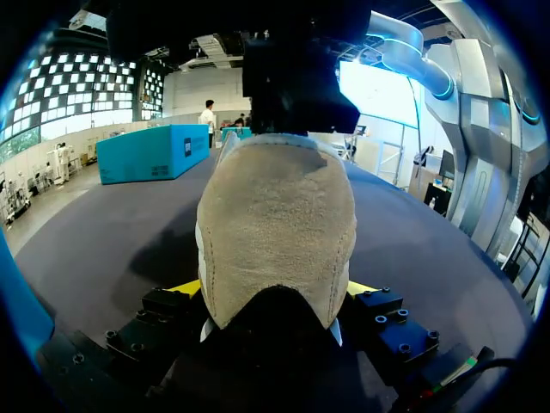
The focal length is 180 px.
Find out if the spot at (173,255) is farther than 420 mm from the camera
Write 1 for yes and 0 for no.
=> 0
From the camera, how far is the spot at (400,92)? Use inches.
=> 51.8 in
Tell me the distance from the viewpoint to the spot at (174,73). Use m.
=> 4.583 m
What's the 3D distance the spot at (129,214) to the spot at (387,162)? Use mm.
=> 3735 mm
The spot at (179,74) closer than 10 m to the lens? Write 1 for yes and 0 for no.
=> 1
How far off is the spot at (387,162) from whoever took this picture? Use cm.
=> 291.4 cm
